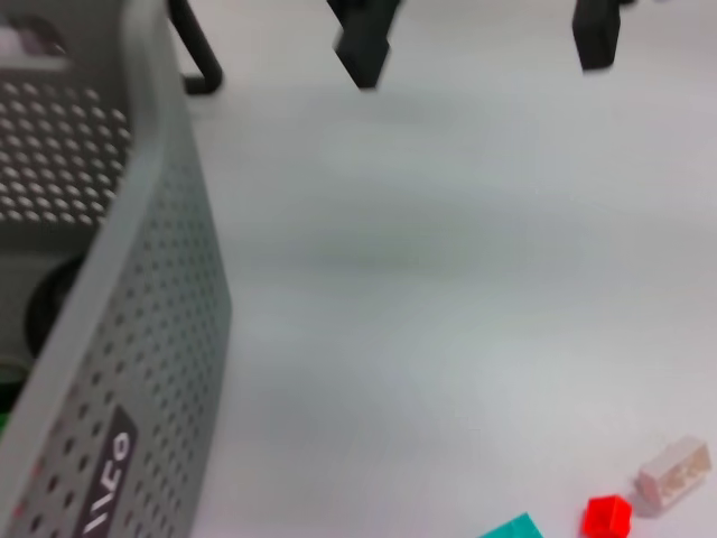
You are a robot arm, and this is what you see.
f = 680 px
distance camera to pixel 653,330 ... 349 millimeters.
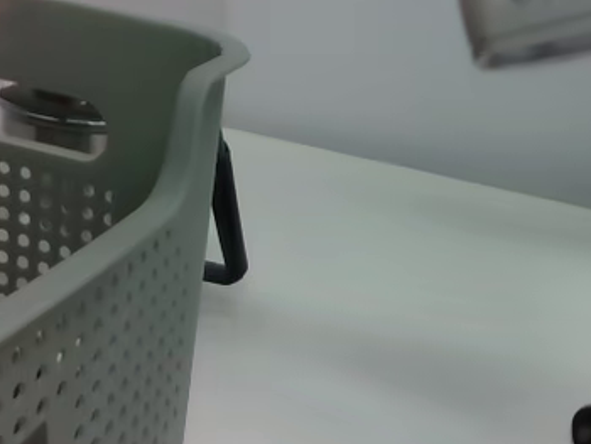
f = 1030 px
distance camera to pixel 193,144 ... 325 millimeters.
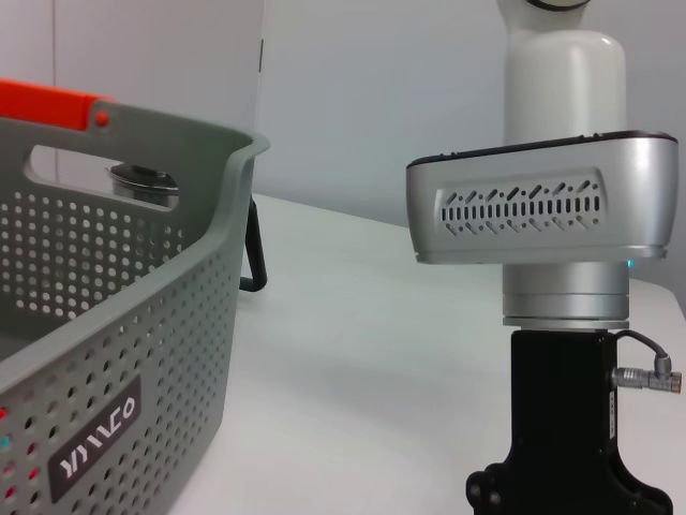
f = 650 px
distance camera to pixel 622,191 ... 266 millimeters.
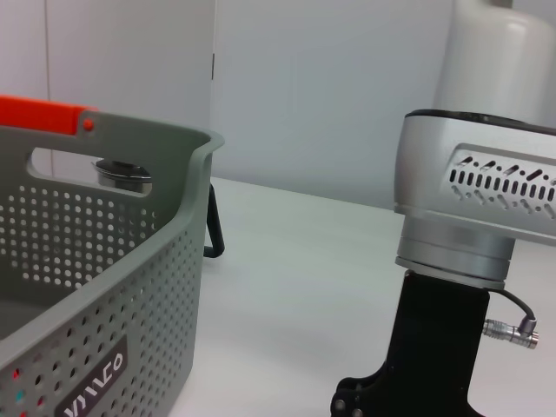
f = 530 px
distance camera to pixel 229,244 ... 658 millimeters.
